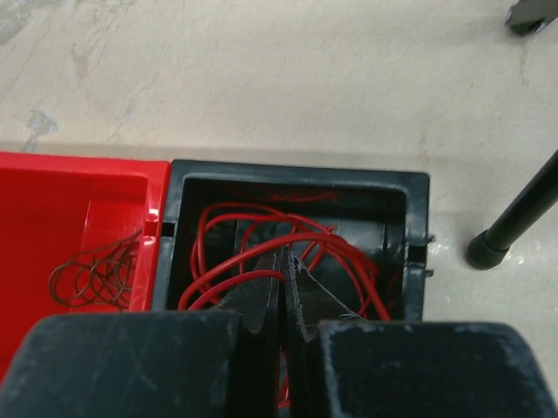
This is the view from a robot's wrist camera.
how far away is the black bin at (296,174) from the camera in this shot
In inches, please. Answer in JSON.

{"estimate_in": 6.1}

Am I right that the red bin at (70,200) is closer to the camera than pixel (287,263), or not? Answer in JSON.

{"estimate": false}

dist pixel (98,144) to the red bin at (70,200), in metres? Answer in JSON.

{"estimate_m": 0.056}

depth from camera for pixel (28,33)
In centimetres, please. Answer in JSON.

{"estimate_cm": 30.1}

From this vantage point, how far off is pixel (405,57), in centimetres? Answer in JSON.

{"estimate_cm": 23.2}

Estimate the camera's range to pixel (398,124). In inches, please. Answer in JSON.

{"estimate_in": 8.9}

